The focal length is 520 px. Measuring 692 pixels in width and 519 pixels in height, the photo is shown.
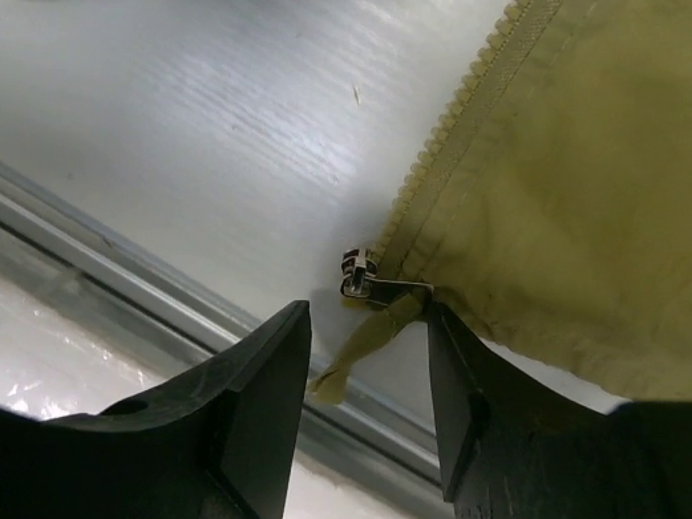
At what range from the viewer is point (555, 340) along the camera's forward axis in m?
0.138

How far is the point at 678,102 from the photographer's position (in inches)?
4.31

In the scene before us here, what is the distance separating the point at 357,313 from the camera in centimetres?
15.6

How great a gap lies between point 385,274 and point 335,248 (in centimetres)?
1.6

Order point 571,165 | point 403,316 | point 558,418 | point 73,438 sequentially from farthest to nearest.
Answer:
point 403,316
point 571,165
point 558,418
point 73,438

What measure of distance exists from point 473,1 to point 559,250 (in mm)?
62

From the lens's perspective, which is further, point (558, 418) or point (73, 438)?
point (558, 418)

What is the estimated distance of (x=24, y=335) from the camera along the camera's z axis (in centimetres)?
18.6

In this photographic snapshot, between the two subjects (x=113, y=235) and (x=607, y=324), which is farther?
(x=113, y=235)

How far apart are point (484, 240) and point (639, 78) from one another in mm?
52

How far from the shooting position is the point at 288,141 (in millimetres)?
139

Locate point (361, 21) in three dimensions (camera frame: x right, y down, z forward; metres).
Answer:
(0.004, -0.056, 0.121)

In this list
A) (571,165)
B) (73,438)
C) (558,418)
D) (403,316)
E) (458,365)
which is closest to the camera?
(73,438)

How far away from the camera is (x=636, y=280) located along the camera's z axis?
0.124 m

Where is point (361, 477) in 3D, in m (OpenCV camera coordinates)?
(0.006, 0.075, 0.182)

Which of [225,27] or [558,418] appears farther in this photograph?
[225,27]

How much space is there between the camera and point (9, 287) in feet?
0.596

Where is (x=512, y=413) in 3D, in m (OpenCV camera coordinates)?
(0.023, 0.021, 0.071)

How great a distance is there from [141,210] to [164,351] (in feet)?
0.168

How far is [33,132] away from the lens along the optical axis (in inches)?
6.25

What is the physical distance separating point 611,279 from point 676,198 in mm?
24

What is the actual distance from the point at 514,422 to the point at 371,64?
0.091 metres

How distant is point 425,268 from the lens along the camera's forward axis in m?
0.142
